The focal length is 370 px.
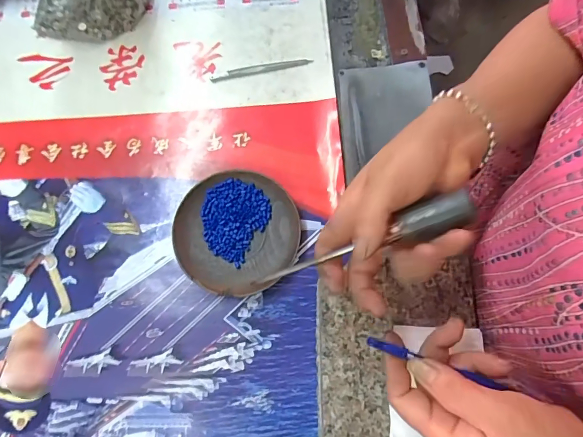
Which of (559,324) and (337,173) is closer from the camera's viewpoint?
(559,324)

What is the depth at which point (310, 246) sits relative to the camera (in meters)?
0.354

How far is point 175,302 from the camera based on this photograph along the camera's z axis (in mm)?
347

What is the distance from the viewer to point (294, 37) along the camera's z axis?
0.416m

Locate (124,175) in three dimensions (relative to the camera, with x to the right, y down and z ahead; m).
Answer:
(-0.167, -0.042, 0.376)

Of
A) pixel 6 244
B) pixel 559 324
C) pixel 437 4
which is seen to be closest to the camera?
pixel 559 324

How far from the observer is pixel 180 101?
39.6 cm

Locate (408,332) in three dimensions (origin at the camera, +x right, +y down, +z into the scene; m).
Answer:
(0.097, 0.095, 0.308)

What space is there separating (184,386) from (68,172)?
0.783 feet

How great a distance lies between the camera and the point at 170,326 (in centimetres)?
34.1

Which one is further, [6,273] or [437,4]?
[437,4]

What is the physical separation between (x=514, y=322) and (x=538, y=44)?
0.762 ft

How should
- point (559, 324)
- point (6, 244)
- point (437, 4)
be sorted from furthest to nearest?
point (437, 4) → point (6, 244) → point (559, 324)

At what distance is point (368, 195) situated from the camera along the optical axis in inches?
9.76

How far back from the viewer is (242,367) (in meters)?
0.330

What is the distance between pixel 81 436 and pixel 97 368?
0.186 ft

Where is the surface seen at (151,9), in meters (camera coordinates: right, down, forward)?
(-0.154, -0.230, 0.422)

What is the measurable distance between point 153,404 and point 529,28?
46.4 cm

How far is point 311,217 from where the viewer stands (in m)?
0.363

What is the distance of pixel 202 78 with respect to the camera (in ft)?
1.331

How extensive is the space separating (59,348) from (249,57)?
13.46 inches

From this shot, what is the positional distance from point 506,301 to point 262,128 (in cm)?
27.4

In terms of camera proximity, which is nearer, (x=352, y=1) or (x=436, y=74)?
(x=352, y=1)
